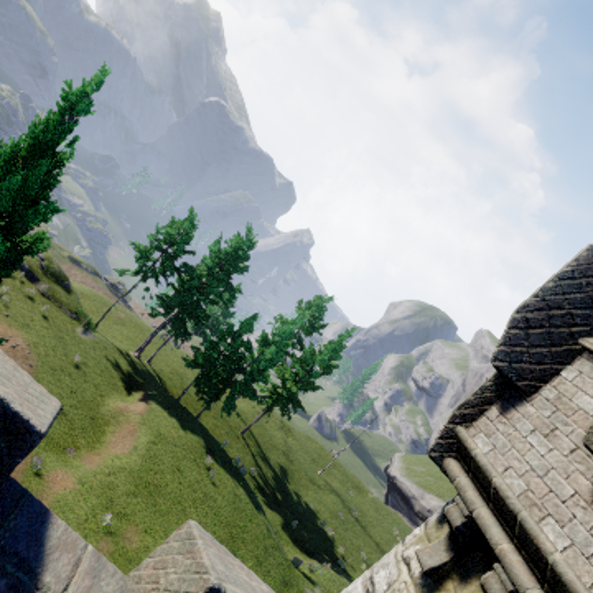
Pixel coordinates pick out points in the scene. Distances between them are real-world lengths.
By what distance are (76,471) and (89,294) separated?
25.1m

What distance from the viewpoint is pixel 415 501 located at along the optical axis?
71.0 metres

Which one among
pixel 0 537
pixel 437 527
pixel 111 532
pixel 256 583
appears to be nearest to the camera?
pixel 0 537

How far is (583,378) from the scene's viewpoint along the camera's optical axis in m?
6.16

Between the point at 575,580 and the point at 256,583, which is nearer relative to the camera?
the point at 575,580

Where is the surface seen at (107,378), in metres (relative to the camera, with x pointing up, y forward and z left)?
(-5.46, 34.82, 13.03)

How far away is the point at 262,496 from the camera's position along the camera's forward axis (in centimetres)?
4217

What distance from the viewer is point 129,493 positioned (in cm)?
2584

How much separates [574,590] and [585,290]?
3260mm

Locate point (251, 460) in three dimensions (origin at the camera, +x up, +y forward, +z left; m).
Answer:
(-13.34, 44.84, 4.20)

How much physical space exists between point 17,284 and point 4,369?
114 ft

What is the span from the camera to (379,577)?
6.98 m

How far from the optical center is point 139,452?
29.0 metres

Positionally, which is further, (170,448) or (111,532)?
(170,448)

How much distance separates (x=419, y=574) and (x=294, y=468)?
1813 inches

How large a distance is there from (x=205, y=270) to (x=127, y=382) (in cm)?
986

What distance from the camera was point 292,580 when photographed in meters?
32.2

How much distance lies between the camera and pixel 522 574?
17.0 feet

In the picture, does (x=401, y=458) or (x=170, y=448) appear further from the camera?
(x=401, y=458)

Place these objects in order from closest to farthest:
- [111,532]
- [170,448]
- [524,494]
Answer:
[524,494], [111,532], [170,448]

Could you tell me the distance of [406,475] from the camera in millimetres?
73972

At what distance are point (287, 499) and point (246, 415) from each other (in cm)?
859

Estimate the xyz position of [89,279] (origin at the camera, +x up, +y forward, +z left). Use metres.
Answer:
(2.66, 73.77, 30.78)
